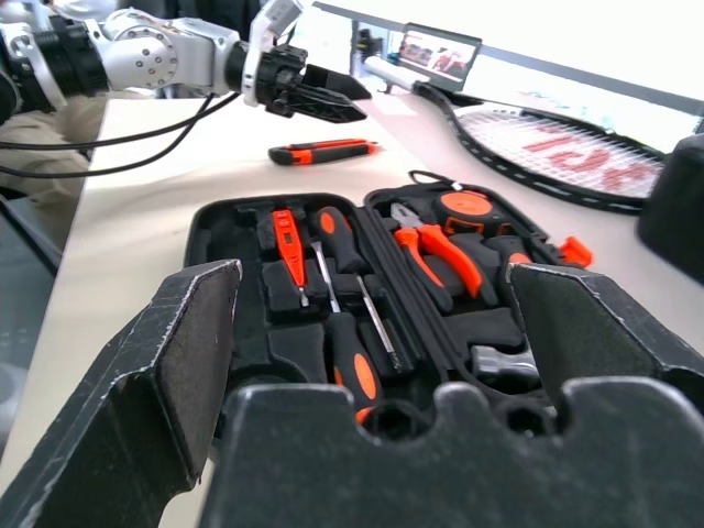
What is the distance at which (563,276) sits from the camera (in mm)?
80

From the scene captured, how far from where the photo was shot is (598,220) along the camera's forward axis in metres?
0.47

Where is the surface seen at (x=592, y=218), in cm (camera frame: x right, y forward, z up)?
(27.0, 47.9, 4.8)

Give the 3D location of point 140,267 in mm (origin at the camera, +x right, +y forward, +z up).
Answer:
(-165, 345, -5)

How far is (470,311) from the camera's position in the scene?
0.31 metres

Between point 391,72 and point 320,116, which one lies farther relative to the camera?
point 391,72

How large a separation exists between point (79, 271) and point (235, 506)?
0.35m

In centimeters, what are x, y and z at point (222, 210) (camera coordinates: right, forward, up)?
(-10.8, 37.8, 4.4)

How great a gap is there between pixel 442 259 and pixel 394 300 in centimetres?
7.6

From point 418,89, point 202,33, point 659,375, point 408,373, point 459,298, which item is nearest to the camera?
point 659,375

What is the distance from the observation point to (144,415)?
2.37 inches

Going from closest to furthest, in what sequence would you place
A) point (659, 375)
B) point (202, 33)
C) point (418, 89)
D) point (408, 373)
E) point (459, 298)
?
point (659, 375)
point (408, 373)
point (459, 298)
point (202, 33)
point (418, 89)

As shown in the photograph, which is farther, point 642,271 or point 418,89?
point 418,89

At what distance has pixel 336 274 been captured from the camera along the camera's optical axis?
0.33 m

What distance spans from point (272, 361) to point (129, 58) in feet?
0.93

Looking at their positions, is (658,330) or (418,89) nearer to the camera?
(658,330)

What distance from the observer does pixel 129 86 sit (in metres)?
0.37

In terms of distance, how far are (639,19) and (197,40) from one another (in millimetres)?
834

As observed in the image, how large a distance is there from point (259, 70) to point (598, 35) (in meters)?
0.80

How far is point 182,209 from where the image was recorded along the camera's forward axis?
42.2 centimetres

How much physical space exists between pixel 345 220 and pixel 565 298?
1.013 ft

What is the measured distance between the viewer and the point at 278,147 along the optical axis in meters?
0.52

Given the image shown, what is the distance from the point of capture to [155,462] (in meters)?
0.06
